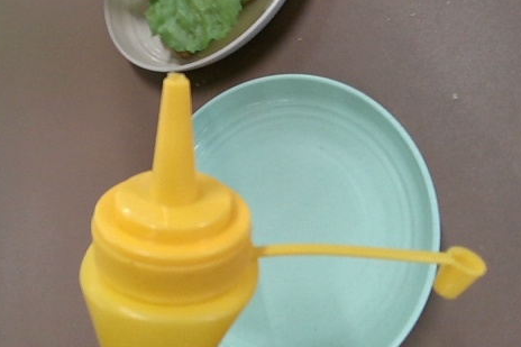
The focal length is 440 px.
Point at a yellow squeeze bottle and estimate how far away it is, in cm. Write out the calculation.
Pixel: (170, 266)
Edges: (92, 224), (244, 307)
Span in pixels = √((244 − 92)² + (307 − 224)²) = 173 px
Real span ≈ 4.0 cm
Distance = focal length × real span / span in pixels = 440 × 4.0 / 173 = 10.2 cm
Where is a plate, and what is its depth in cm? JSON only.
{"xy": [323, 167], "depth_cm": 27.9}
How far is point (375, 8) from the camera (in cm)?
28.9
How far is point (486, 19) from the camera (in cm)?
25.1
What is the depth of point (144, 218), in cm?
9.8
